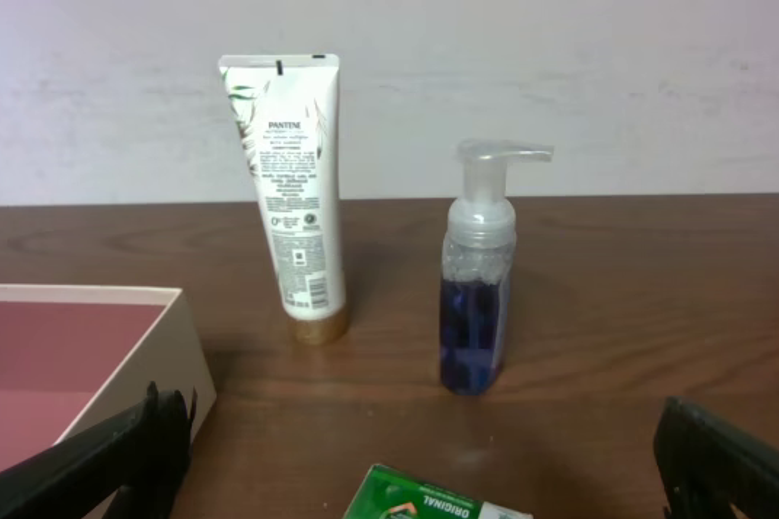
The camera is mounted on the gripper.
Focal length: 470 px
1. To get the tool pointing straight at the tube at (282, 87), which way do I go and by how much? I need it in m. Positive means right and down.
(-0.087, -0.047)
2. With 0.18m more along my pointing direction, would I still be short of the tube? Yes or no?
yes
